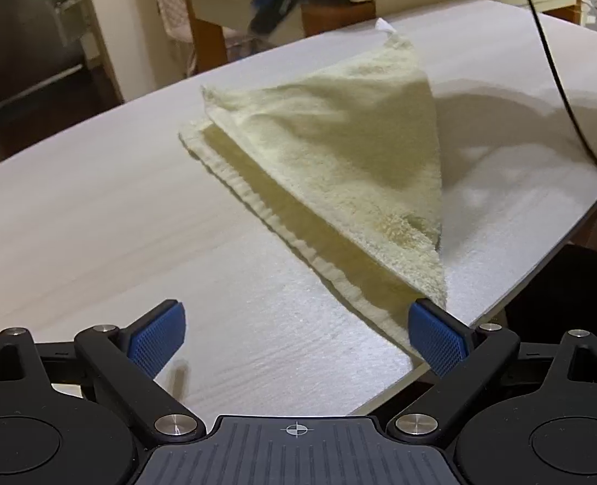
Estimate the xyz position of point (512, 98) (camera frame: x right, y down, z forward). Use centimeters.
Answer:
(18.1, -11.8, 29.6)

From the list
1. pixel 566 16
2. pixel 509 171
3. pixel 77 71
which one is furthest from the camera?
pixel 77 71

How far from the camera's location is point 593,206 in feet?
0.654

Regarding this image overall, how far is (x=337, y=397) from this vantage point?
0.489 ft

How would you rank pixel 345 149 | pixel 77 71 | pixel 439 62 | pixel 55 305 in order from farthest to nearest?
pixel 77 71
pixel 439 62
pixel 345 149
pixel 55 305

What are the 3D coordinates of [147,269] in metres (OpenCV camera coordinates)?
(-0.081, 0.016, 0.210)

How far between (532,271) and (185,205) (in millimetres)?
200

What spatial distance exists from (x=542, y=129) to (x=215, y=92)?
0.281 metres

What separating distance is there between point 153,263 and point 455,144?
20.4 cm

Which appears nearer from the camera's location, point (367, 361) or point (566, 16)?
point (367, 361)

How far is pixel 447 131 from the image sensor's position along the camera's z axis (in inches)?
10.58

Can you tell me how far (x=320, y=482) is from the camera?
2.02 inches

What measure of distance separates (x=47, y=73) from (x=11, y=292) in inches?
128.54

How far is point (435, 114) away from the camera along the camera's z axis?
28.8 centimetres

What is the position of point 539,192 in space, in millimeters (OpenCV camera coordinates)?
(143, -27, 212)

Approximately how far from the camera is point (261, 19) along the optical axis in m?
0.290

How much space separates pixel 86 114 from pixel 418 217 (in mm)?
2288

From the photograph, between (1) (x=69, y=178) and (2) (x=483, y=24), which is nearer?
(1) (x=69, y=178)

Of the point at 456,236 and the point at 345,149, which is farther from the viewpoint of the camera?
the point at 345,149

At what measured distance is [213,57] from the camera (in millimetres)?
1055

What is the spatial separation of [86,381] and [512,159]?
0.259 metres

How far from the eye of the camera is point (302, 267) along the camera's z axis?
0.653 ft

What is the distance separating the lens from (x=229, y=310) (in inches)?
7.29
